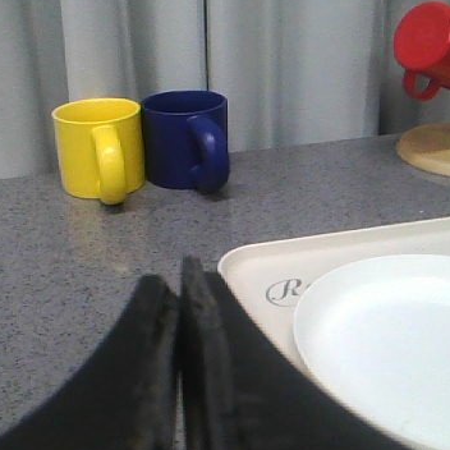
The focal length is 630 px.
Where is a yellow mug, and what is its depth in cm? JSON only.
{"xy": [97, 131], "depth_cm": 58.7}
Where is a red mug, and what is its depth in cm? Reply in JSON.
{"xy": [445, 44], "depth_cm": 55.3}
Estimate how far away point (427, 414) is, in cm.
33.3
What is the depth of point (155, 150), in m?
0.629
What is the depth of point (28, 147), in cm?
69.1
